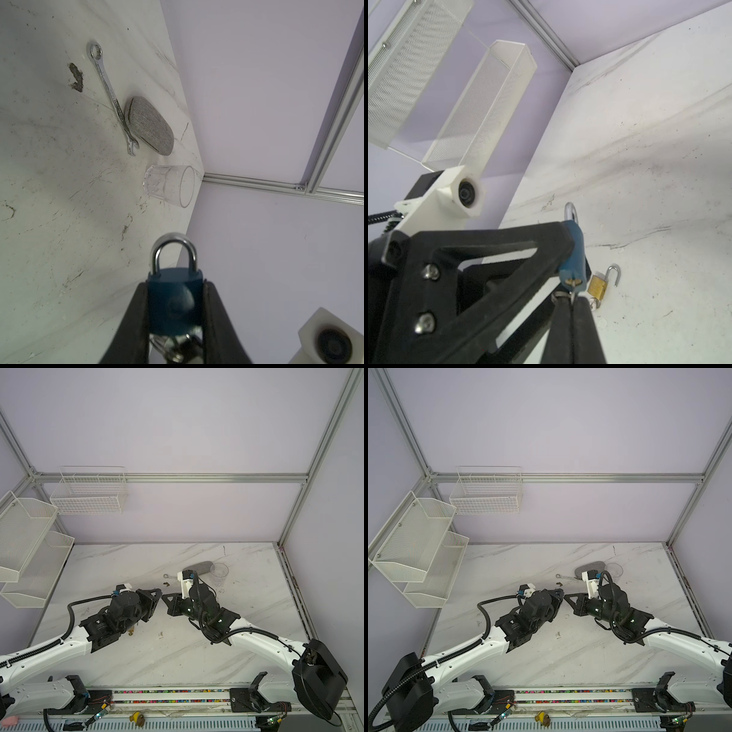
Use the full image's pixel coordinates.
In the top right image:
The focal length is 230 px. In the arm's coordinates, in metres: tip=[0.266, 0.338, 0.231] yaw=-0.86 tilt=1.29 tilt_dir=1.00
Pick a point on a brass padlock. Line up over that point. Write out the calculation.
Brass padlock: pixel (597, 285)
Going straight down, the gripper lands at: (728, 350)
Offset right in the picture ≈ -0.134 m
Offset up in the picture ≈ 0.080 m
Picture right, in the arm's axes = (cos(yaw), sin(yaw)) = (cos(-0.86), sin(-0.86)) = (0.652, -0.758)
Picture up, in the arm's axes = (-sin(yaw), cos(yaw)) = (0.758, 0.652)
Move = offset right × picture right + offset up × picture up = -0.134 × (0.652, -0.758) + 0.080 × (0.758, 0.652) = (-0.027, 0.154) m
Target = tip + move = (0.266, 0.338) + (-0.027, 0.154) = (0.239, 0.492) m
Length of the move = √((-0.027)² + 0.154²) = 0.156 m
Lined up before the move (within 0.02 m)? 0.156 ≥ 0.02, so no
